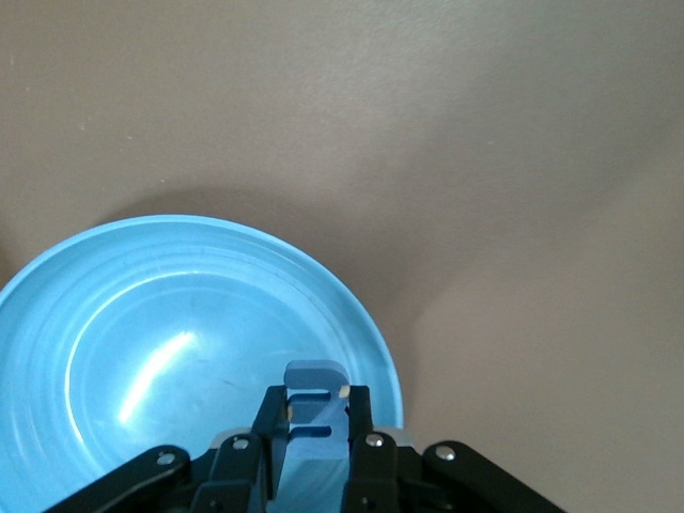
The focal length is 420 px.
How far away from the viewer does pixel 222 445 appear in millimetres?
116

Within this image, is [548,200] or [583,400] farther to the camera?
[583,400]

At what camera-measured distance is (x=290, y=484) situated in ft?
0.729

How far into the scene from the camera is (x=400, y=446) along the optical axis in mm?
121

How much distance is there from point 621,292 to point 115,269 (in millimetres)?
254

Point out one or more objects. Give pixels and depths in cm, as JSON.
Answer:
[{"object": "blue plate", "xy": [149, 332], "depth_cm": 20.4}]

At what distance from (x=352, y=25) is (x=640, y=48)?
0.446 feet

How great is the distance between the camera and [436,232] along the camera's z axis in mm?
205

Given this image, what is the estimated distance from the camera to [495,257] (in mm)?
208

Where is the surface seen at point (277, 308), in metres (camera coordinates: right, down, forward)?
(-0.033, 0.025, 0.204)

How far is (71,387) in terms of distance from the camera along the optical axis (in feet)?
0.676

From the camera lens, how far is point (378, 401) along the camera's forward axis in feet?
0.666

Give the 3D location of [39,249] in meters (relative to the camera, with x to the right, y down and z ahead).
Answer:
(-0.147, -0.004, 0.198)

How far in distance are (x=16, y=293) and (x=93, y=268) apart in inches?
1.18

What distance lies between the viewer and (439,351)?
0.217 m

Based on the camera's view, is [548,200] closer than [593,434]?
Yes

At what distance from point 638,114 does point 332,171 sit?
150 mm

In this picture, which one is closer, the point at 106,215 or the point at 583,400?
the point at 106,215
